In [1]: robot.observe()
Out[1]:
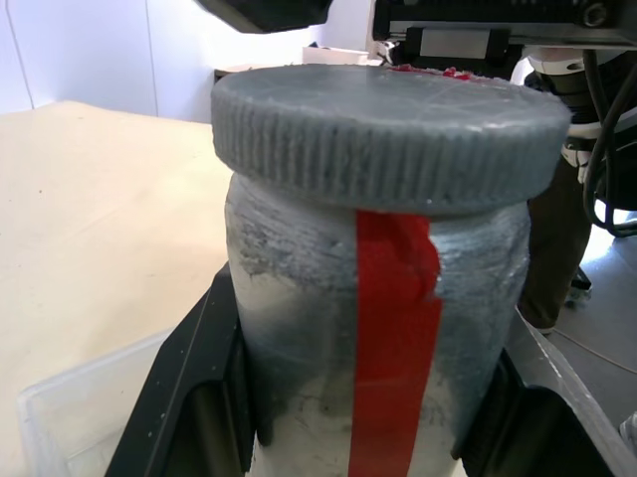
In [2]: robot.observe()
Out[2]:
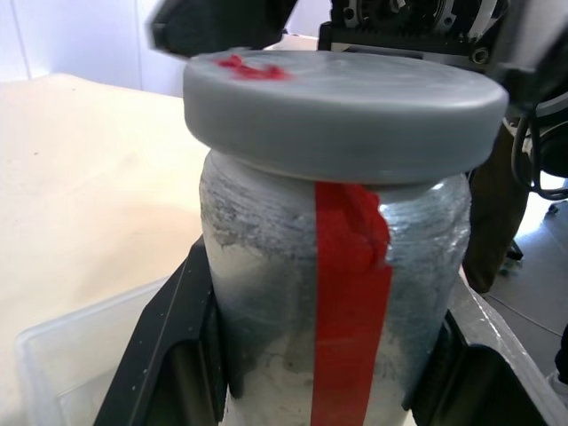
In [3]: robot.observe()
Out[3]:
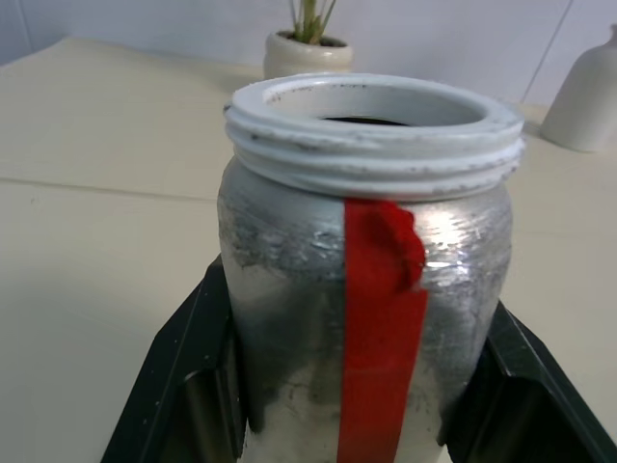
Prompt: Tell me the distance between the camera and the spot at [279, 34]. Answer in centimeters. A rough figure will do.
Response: 48 centimetres.

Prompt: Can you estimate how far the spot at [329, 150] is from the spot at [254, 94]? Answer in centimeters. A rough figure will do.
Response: 2 centimetres.

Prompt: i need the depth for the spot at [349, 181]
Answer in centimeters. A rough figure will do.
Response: 5 centimetres.

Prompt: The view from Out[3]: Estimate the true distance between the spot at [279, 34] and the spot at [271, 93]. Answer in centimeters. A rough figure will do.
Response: 48 centimetres.

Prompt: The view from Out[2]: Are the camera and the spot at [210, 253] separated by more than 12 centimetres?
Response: No.

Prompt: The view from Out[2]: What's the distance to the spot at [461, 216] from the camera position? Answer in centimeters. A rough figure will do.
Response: 6 centimetres.

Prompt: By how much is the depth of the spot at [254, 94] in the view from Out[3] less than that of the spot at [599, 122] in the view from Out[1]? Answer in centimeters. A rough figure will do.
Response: 19 centimetres.

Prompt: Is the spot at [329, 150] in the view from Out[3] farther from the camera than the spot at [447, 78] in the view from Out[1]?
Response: No.

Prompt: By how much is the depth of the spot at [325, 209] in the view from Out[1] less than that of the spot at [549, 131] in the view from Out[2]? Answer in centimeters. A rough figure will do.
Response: 21 centimetres.

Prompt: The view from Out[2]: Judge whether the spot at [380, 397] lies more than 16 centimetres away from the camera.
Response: No.

